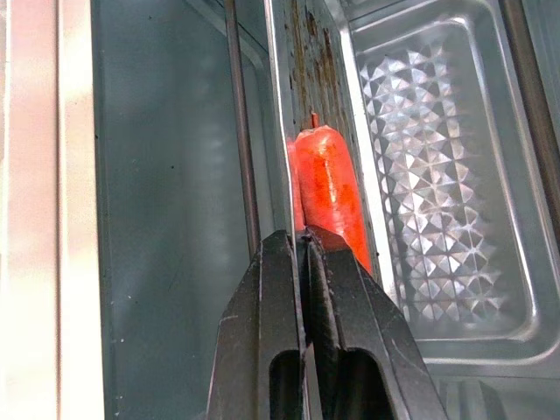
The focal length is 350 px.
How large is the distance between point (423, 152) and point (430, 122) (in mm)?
23

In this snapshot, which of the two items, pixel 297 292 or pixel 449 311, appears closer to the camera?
pixel 297 292

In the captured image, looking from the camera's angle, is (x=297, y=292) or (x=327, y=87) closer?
(x=297, y=292)

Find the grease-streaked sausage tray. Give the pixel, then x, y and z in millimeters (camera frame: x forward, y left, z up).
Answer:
(308, 61), at (150, -14, 65)

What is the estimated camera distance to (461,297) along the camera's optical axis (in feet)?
0.786

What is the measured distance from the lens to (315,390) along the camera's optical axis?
0.238 ft

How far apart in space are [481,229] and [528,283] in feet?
0.141

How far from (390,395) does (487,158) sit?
9.21 inches

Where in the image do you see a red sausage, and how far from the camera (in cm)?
[328, 175], 11.1 cm

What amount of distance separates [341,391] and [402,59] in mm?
260

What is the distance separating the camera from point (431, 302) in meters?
0.246

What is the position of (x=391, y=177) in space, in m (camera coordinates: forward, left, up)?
(0.266, -0.089, 0.025)

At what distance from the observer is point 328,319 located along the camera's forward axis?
65 mm

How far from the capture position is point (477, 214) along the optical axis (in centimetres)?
23.9

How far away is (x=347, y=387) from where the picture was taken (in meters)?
0.062

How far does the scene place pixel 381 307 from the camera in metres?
0.066

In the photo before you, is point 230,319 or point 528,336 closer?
point 230,319

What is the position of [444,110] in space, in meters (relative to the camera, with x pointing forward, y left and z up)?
(0.252, -0.124, 0.073)

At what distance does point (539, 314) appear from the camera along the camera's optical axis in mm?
217
